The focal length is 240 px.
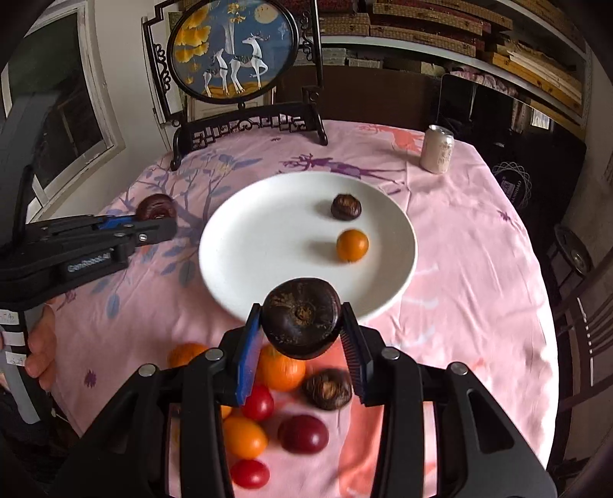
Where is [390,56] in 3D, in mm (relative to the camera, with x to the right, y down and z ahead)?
(462, -1018, 863)

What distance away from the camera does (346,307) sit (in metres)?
0.11

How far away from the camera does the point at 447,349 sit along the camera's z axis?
188 mm

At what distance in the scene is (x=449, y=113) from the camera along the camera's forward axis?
78.2cm

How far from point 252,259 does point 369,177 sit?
0.817 feet

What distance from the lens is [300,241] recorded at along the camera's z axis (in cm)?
29.5

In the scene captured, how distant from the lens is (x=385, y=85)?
34.09 inches

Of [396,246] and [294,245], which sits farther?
[294,245]

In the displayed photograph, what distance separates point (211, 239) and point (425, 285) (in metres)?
0.26

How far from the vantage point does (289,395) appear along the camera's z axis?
0.18m

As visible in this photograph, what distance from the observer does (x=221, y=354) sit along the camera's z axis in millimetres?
77

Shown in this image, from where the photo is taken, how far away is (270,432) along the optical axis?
15.5 cm

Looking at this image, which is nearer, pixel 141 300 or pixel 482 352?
pixel 482 352

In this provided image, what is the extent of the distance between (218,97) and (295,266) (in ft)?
1.52

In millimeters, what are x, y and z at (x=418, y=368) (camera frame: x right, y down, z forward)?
(39, 40, 66)

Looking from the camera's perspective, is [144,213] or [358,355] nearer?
[358,355]

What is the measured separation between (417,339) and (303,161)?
14.66 inches
